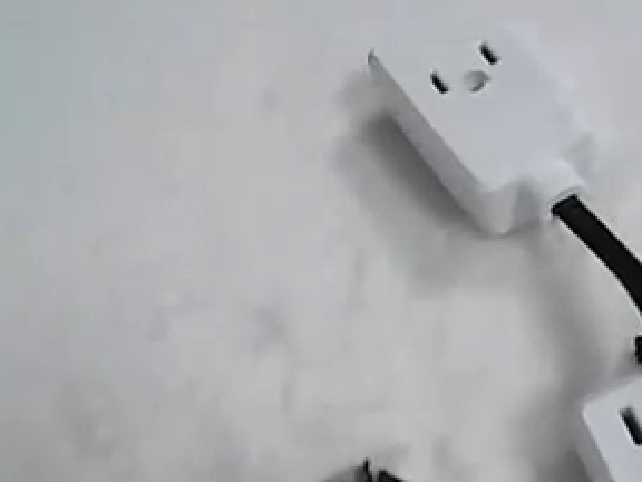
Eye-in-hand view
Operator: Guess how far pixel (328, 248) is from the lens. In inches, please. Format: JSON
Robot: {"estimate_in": 9.0}
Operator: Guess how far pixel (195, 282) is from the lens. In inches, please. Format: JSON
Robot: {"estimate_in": 9.3}
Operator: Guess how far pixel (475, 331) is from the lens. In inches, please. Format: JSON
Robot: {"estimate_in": 8.0}
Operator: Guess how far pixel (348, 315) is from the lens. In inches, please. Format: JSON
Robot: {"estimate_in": 8.5}
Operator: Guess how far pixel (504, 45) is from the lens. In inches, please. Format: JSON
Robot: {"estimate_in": 8.8}
